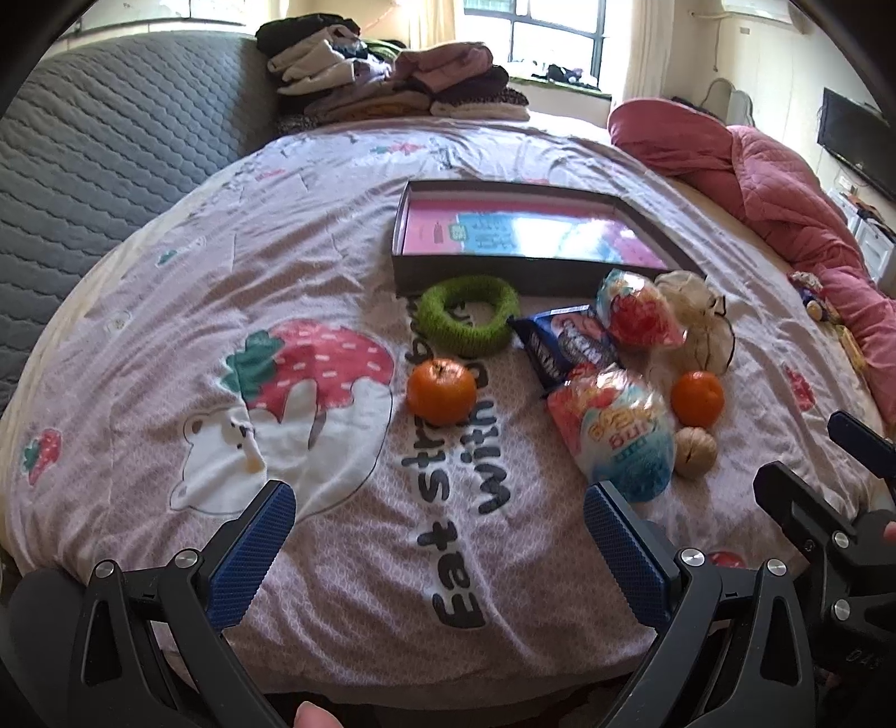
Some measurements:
Q: If the silver screw at (x=692, y=557) gets towed away from the middle of the image, which side goes last, left or right?
A: Left.
Q: Taking x to grow rightward, would the offset dx = x_centre - x_object for the silver screw at (x=692, y=557) be negative or positive?
A: Negative.
